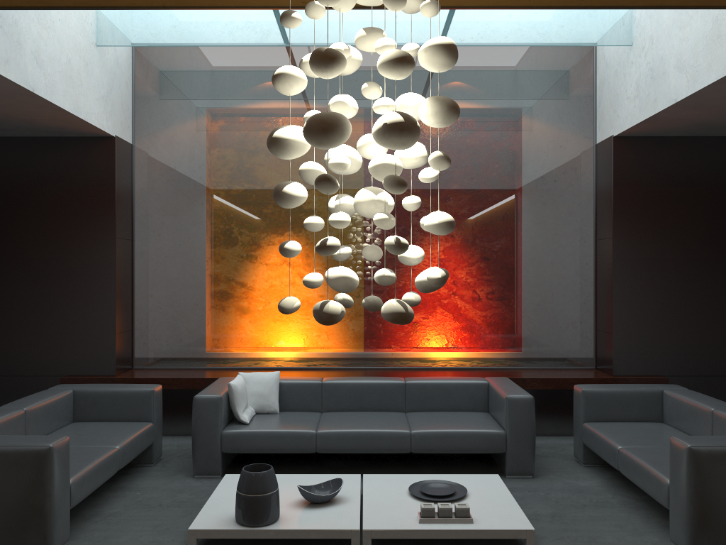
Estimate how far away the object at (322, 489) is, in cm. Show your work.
Endpoints: (299, 491), (342, 482)
Actual size ≈ 29.1 cm
Size in the image = √((342 − 299)² + (491 − 482)²) = 44 px
Focal length ≈ 630 px
Depth = focal length × actual size ÷ size in the image = 630 × 29.1 ÷ 44 = 416.7 cm
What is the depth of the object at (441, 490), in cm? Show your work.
Endpoints: (409, 490), (467, 490)
Actual size ≈ 39.2 cm
Size in the image = 467 − 409 = 58 px
Depth = focal length × actual size ÷ size in the image = 630 × 39.2 ÷ 58 = 425.8 cm
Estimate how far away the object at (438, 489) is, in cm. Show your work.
Endpoints: (420, 488), (455, 490)
Actual size ≈ 23.9 cm
Size in the image = √((455 − 420)² + (490 − 488)²) = 35 px
Depth = focal length × actual size ÷ size in the image = 630 × 23.9 ÷ 35 = 430.2 cm
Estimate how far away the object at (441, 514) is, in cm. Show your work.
Endpoints: (418, 513), (469, 513)
Actual size ≈ 31.2 cm
Size in the image = 469 − 418 = 51 px
Depth = focal length × actual size ÷ size in the image = 630 × 31.2 ÷ 51 = 385.4 cm
